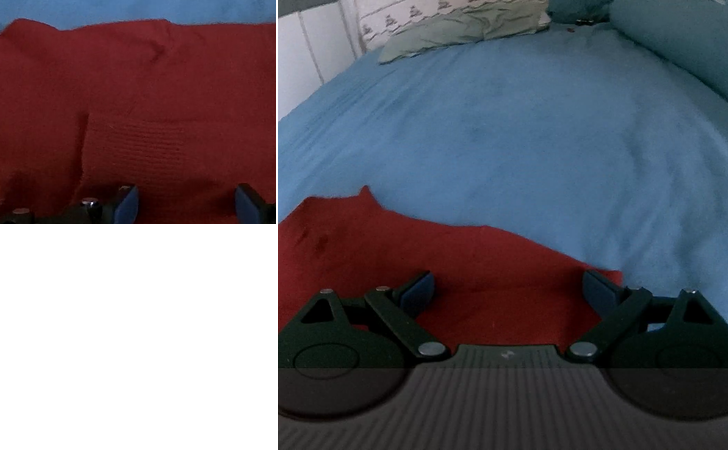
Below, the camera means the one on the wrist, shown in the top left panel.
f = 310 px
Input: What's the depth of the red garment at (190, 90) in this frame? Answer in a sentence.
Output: Judging by eye, the red garment at (190, 90) is 20.5 centimeters from the camera.
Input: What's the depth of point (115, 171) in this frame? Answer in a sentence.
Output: Judging by eye, point (115, 171) is 15.9 centimeters from the camera.
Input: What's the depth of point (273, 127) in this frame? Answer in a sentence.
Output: Judging by eye, point (273, 127) is 18.7 centimeters from the camera.
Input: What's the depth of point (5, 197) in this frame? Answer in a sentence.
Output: Judging by eye, point (5, 197) is 15.0 centimeters from the camera.
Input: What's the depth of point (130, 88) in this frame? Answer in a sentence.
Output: Judging by eye, point (130, 88) is 20.1 centimeters from the camera.
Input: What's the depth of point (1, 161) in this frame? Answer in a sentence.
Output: Judging by eye, point (1, 161) is 16.2 centimeters from the camera.
